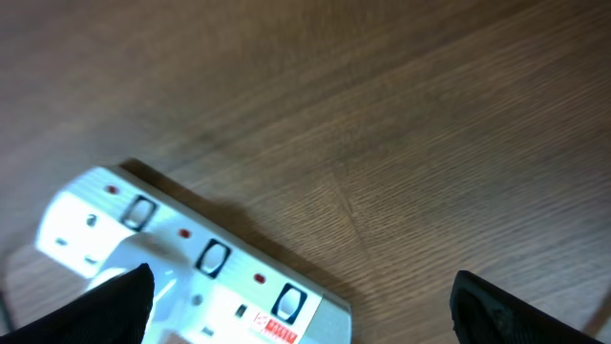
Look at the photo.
Q: Has the spot at 518,178 got more than 3 inches of space between it and the camera? Answer yes or no.
A: Yes
Q: I want to know how far the spot at 444,199 is from the camera. Use inches. A rough figure will do. Spell it out.
A: Eight inches
Q: Range to the spot at 332,40? Use inches. A rough figure will do. Spell it out.
A: Eight inches
